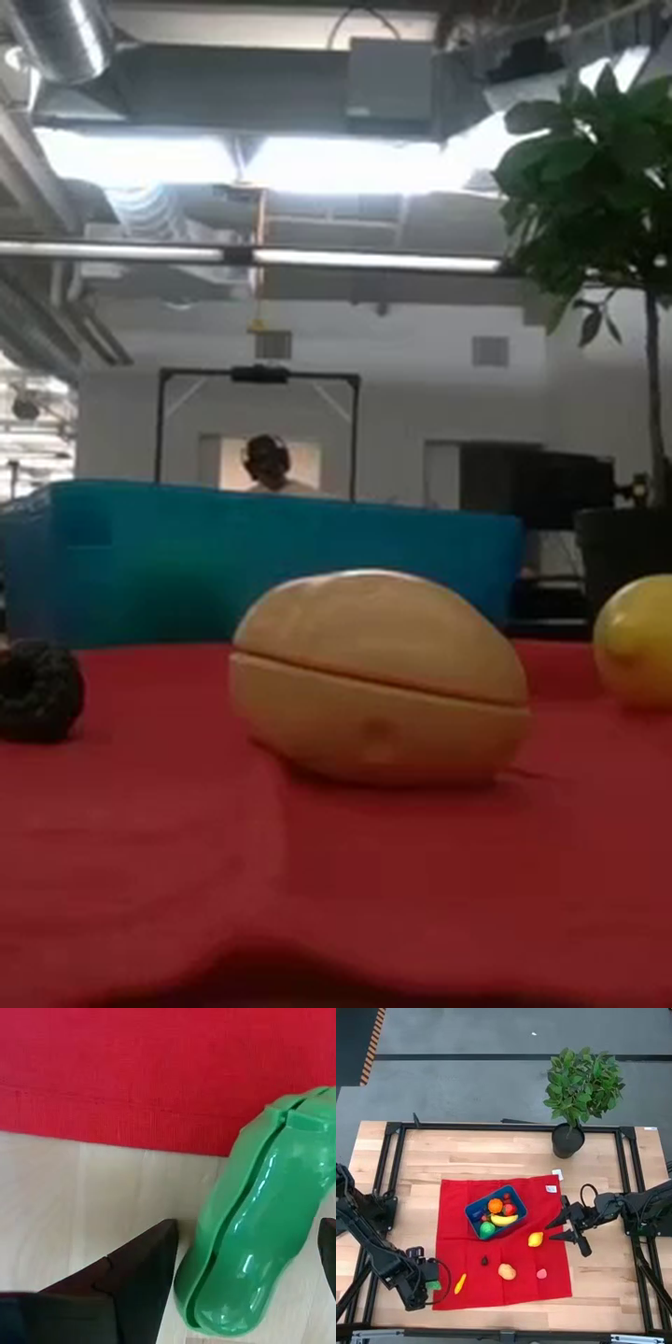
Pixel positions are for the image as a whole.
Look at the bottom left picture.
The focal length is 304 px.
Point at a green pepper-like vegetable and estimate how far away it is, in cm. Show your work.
Pixel: (270, 1210)
Edges: (218, 1179), (308, 1233)
Size in pixels = sqrt((308 - 218)**2 + (1233 - 1179)**2) = 105 px
Actual size ~ 2.9 cm
Depth = focal length * actual size / size in pixels = 304 * 2.9 / 105 = 8.4 cm
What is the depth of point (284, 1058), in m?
0.096
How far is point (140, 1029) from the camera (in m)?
0.091
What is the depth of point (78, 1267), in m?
0.105
